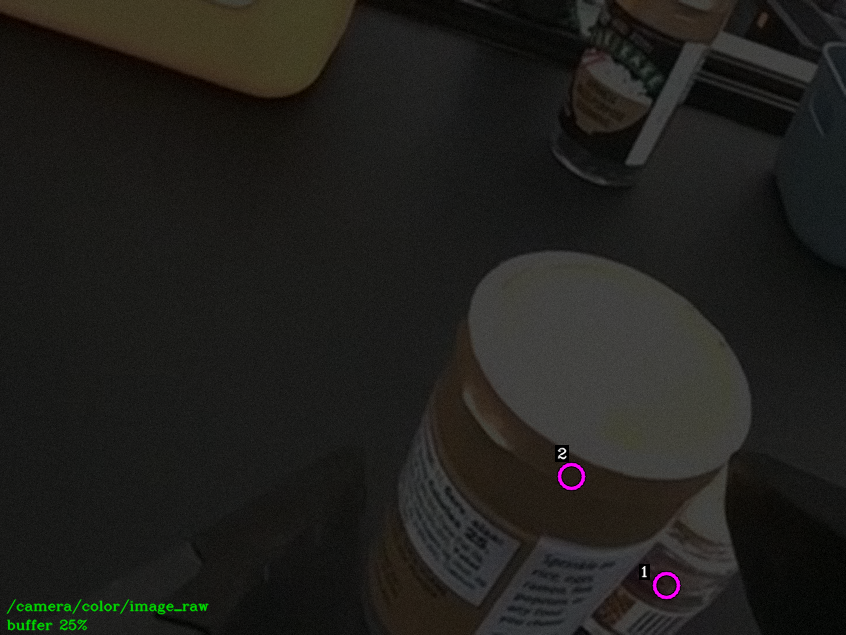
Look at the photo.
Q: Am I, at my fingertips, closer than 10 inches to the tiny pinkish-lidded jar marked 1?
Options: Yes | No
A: Yes
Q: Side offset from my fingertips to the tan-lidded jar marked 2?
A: right: 0.2 inches
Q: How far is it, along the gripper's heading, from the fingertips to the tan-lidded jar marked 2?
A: 0.7 inches
